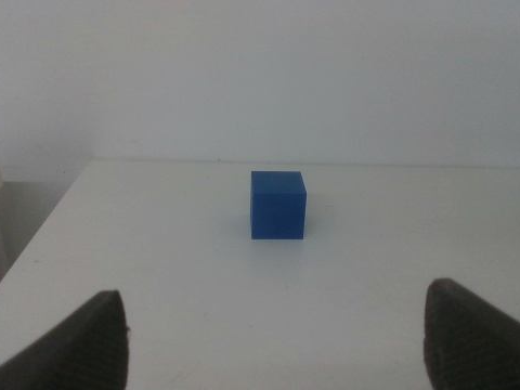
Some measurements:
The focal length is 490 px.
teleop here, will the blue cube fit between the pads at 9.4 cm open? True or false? true
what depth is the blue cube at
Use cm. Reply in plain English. 46.7 cm.
